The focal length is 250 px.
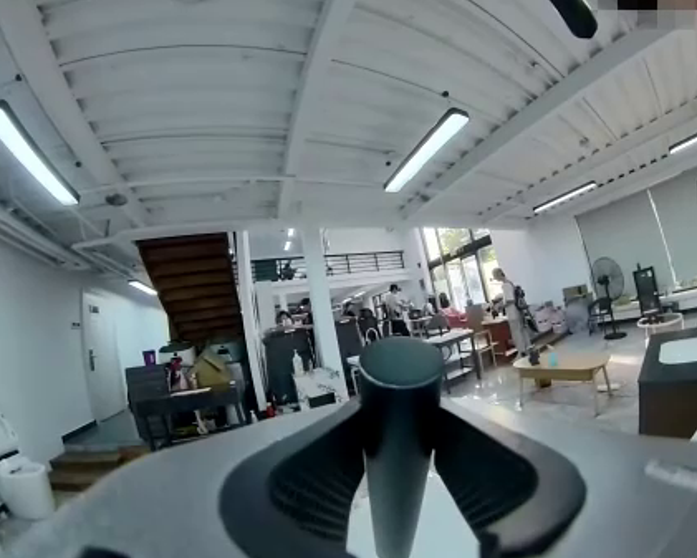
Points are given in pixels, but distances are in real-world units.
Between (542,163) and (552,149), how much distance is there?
33.6cm

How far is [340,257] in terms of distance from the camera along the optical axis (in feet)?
19.870

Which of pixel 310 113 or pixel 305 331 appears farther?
pixel 305 331

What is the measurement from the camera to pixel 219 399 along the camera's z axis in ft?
7.015

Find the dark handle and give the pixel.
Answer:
(399, 444)

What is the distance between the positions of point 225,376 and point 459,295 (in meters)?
5.068

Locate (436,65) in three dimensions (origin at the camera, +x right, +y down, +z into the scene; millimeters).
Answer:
(562, -1528, 1381)

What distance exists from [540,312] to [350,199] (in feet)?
15.755

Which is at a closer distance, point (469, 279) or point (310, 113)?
point (310, 113)

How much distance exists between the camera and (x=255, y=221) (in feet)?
10.051

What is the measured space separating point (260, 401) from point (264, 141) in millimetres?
2807

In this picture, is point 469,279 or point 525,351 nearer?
point 525,351

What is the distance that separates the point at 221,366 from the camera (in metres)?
2.656

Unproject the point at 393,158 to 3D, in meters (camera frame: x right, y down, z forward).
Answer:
(0.455, -1.316, 2.523)

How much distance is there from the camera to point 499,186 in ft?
10.994

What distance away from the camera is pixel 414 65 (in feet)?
4.571

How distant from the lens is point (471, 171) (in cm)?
248.2

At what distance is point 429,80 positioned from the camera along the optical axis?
1522 millimetres
